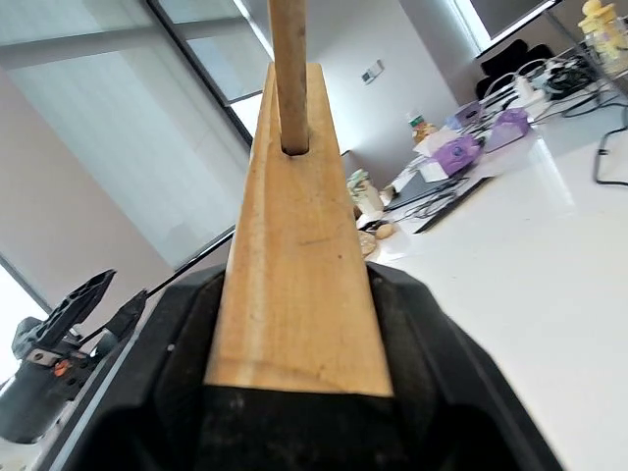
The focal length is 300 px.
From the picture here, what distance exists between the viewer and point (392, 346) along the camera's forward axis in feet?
0.221

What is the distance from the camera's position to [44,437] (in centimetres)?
22.9

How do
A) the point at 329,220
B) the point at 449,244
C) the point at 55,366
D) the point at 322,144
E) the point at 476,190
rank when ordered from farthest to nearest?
the point at 476,190, the point at 449,244, the point at 55,366, the point at 322,144, the point at 329,220

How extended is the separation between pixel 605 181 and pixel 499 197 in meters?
0.163

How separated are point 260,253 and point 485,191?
26.78 inches

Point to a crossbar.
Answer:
[287, 70]

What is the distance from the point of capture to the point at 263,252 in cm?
8.4

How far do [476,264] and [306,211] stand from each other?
0.412 m

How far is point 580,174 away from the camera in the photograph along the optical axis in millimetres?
461

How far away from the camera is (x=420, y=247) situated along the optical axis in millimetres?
585

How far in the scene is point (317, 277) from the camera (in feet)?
0.259

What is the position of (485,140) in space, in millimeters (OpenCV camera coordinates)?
(493, -305, 813)

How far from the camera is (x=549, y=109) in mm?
822

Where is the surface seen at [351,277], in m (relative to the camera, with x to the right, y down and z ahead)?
(0.013, 0.007, 0.079)

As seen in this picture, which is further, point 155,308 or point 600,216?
point 600,216

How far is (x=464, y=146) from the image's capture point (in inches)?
30.16

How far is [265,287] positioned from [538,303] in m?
0.337
